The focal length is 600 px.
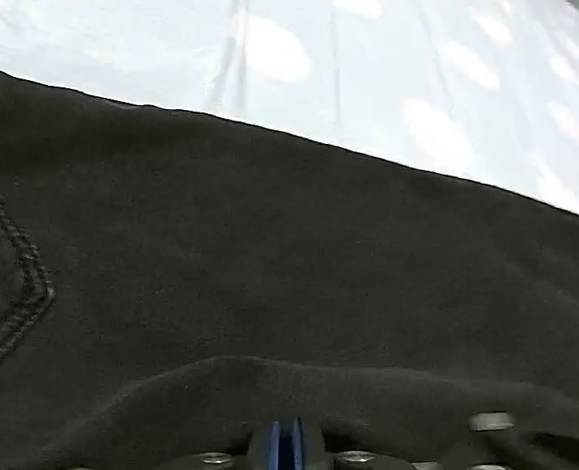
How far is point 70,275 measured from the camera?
0.721ft

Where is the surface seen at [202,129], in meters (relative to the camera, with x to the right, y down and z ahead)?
(-0.043, -0.053, 0.296)

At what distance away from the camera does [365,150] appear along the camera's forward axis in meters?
0.405

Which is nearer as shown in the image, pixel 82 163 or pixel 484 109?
pixel 82 163

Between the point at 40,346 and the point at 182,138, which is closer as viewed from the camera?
the point at 40,346

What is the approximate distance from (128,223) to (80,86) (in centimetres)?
11.3

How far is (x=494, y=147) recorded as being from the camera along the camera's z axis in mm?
508

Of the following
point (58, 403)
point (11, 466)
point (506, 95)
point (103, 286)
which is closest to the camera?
point (11, 466)

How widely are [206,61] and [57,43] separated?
0.099 m

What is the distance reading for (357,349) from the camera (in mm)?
274

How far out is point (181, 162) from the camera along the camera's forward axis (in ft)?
0.925

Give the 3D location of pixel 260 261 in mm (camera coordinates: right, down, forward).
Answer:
(-13, 12, 276)

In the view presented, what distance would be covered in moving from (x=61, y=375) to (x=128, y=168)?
0.107m

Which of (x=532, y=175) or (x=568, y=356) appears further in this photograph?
(x=532, y=175)

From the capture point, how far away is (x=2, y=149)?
0.766ft

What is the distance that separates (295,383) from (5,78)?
0.591 feet

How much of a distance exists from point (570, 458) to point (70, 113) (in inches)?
10.00

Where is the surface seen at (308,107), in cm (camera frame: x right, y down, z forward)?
(1.3, -8.7, 40.6)

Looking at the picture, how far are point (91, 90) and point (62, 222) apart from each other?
0.378 ft

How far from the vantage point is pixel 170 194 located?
270 mm

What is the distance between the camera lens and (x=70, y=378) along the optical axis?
192 mm

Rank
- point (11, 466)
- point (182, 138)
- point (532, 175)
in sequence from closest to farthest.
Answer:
point (11, 466) < point (182, 138) < point (532, 175)

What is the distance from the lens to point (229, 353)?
0.238 metres
